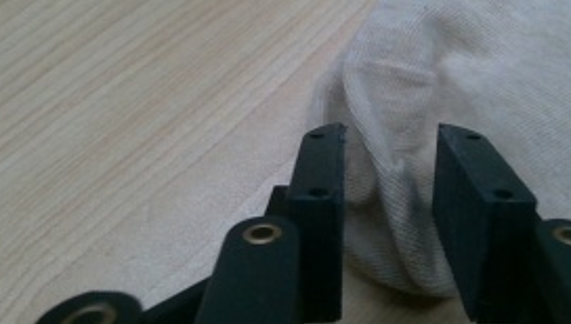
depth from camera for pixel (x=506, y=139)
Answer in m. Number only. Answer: 0.096
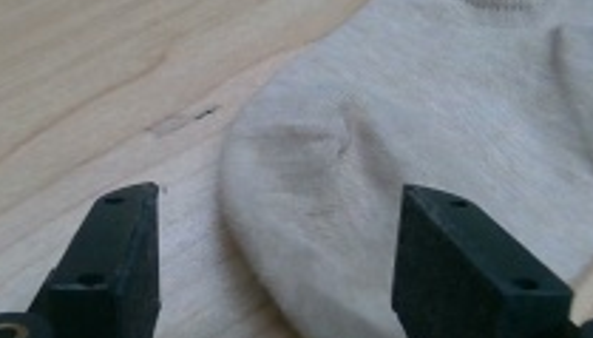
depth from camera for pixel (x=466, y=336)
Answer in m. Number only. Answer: 0.078
